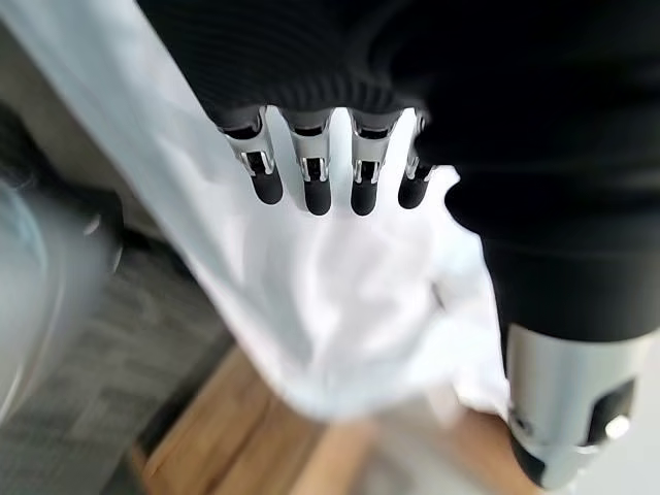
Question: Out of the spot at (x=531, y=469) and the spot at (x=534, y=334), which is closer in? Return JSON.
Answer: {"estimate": "spot at (x=534, y=334)"}

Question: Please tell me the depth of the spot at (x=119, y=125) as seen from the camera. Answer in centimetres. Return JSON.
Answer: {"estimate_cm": 15.6}

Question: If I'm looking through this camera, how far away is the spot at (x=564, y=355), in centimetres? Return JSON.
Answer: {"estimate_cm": 6.4}

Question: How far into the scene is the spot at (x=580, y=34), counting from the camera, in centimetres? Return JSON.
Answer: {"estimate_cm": 4.2}

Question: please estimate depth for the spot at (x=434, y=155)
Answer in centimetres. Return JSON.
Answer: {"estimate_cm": 6.6}

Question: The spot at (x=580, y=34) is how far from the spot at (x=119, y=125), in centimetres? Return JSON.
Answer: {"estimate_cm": 18.2}

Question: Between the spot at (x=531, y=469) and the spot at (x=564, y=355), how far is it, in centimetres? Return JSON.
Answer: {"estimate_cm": 5.0}

